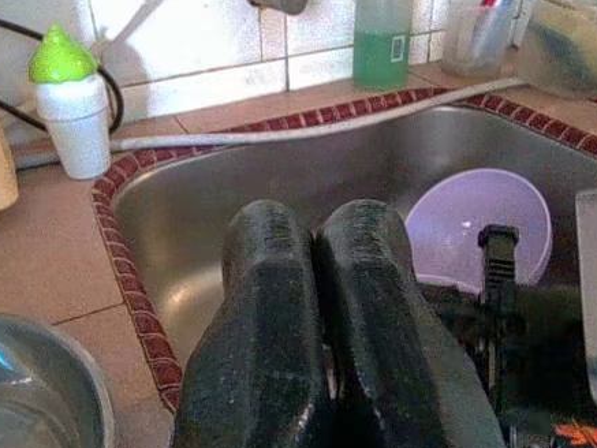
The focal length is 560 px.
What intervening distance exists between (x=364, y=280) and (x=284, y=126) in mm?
474

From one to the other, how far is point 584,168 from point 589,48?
132mm

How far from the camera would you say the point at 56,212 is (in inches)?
15.81

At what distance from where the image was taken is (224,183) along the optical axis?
0.516 metres

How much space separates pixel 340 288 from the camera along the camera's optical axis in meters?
0.076

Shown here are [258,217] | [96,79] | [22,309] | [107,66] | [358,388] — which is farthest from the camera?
[107,66]

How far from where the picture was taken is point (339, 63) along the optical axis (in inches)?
25.04

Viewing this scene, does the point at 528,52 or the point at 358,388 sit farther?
the point at 528,52

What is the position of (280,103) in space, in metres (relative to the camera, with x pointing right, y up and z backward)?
(-0.020, 0.128, -0.585)

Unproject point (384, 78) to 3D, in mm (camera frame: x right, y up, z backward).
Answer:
(93, 159, -607)

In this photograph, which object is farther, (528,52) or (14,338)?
(528,52)

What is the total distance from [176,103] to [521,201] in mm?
350

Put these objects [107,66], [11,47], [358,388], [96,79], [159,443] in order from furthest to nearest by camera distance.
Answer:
[107,66]
[11,47]
[96,79]
[159,443]
[358,388]

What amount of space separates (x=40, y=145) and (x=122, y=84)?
100 mm

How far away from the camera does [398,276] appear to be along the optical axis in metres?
0.077

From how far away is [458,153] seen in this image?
612 mm

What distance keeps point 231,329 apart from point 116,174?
0.419m

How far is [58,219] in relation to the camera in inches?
15.53

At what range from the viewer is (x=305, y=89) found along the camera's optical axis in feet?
2.031

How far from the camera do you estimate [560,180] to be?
530 millimetres

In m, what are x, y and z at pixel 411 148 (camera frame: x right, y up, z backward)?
(0.122, 0.082, -0.605)

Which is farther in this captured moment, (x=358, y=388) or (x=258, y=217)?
(x=258, y=217)

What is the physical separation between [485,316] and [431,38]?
1.877 ft
